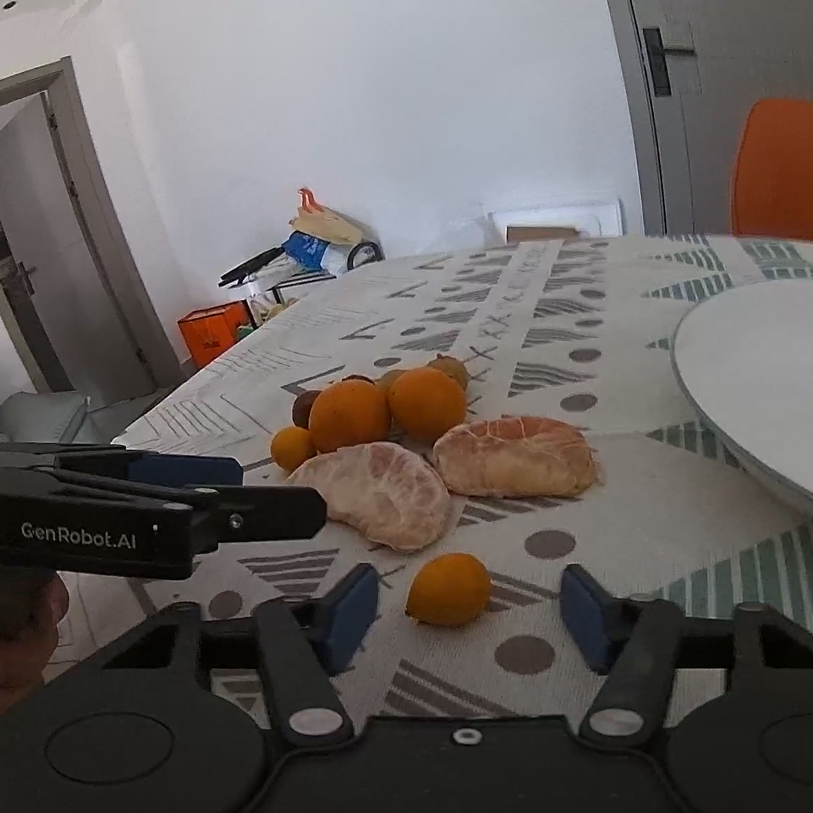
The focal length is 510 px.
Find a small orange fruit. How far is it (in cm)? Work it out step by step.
Location: (451, 589)
Endpoints: (414, 580), (488, 599)
Span in pixels = √((488 - 414)² + (599 - 580)²) = 76 px
Real span ≈ 2.5 cm
Distance from the camera = focal length × real span / span in pixels = 510 × 2.5 / 76 = 16.8 cm
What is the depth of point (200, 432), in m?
0.33
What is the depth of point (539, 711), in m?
0.13
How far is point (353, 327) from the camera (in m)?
0.41
